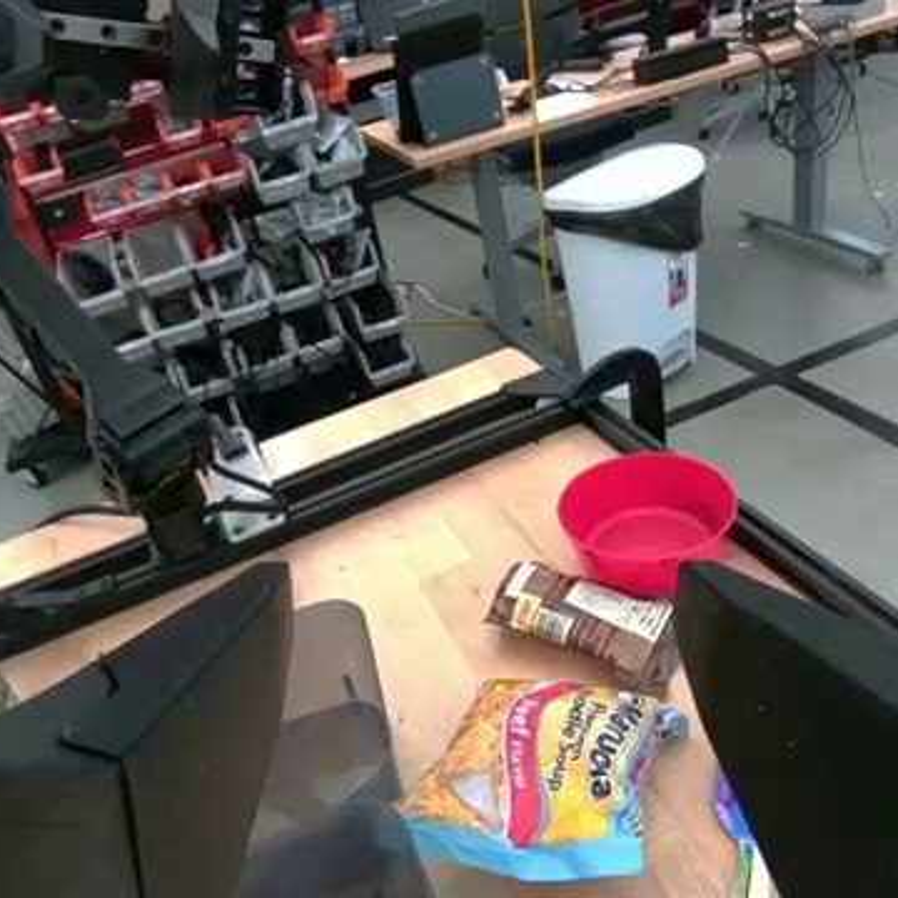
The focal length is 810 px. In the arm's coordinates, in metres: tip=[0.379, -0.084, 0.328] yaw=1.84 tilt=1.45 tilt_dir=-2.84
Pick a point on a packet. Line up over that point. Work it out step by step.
Packet: at (525, 806)
Where the gripper would land: below the image
Offset right in the image ≈ -0.019 m
Offset up in the image ≈ 0.171 m
Image right, in the arm's axes = (cos(yaw), sin(yaw)) = (cos(1.84), sin(1.84)) = (-0.266, 0.964)
Image up, in the arm's axes = (-sin(yaw), cos(yaw)) = (-0.964, -0.266)
Move = offset right × image right + offset up × image up = -0.019 × (-0.266, 0.964) + 0.171 × (-0.964, -0.266) = (-0.160, -0.064) m
New position = tip + move = (0.379, -0.084) + (-0.160, -0.064) = (0.219, -0.148) m
Distance to move = √((-0.160)² + (-0.064)²) = 0.172 m
Lined up before the move (within 0.02 m)? 0.172 ≥ 0.02, so no
